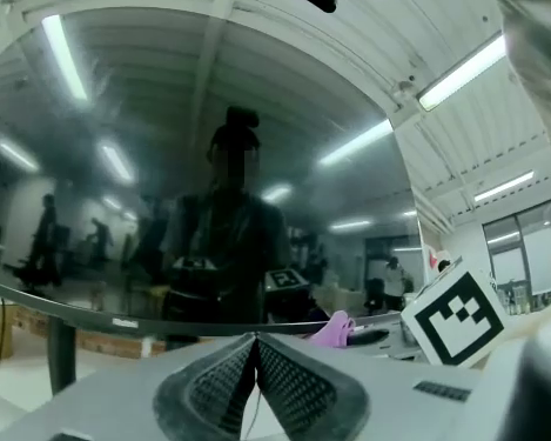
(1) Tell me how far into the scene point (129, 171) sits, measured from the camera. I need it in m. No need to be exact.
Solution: About 0.16 m from the camera.
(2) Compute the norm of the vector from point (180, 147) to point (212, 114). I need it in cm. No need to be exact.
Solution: It's about 7 cm.
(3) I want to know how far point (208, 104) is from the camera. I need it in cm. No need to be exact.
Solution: 23 cm from the camera.
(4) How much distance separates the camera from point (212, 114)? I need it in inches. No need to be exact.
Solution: Roughly 9 in.
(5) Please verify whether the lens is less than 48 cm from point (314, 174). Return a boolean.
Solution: true
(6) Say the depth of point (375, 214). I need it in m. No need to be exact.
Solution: Around 0.33 m.
